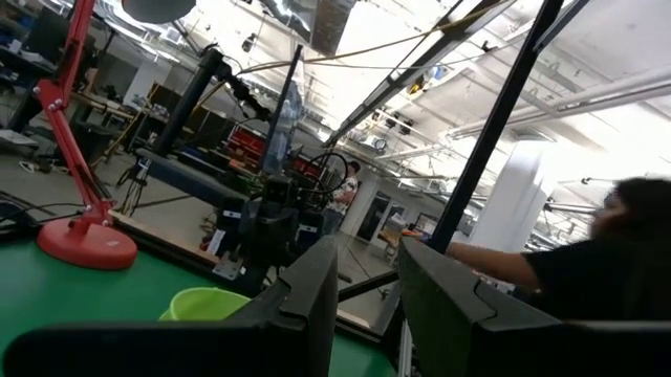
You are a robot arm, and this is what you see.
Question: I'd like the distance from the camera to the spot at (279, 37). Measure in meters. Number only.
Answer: 4.51

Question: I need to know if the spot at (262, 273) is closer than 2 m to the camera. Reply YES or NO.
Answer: YES

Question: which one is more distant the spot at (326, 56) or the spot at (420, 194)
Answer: spot at (420, 194)

